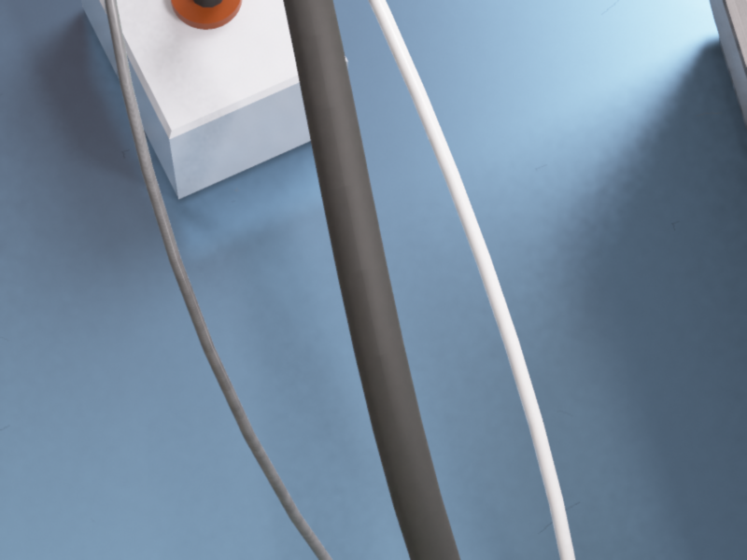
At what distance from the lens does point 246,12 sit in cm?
101.2

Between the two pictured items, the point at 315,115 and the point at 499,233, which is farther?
the point at 499,233

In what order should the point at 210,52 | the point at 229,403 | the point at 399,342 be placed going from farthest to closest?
the point at 210,52 > the point at 229,403 > the point at 399,342

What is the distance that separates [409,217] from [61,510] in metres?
0.172

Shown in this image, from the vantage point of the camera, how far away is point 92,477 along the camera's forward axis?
3.324 ft

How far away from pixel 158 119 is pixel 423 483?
12.07 inches

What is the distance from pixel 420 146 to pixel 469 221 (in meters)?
0.166

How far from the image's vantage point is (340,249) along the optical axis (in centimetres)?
71.6

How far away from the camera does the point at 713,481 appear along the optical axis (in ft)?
3.327

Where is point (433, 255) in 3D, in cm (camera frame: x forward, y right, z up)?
(104.5, 2.3, 0.9)

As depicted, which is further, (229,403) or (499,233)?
(499,233)

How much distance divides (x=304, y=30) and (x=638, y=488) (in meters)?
0.336

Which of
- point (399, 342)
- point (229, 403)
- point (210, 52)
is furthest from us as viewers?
point (210, 52)

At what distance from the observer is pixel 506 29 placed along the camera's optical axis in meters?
1.078

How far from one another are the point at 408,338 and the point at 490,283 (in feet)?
0.441

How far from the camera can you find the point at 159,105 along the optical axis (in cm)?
99.9

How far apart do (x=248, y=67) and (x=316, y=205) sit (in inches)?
2.83

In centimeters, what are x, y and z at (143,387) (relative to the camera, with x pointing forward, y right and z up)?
(102.5, -8.6, -4.0)

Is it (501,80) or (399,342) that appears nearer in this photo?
(399,342)

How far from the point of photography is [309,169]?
1.057 metres

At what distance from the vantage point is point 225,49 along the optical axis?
3.303 feet

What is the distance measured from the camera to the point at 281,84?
1003 mm

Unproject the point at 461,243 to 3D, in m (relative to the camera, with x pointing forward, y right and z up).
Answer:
(1.046, 0.033, 0.014)
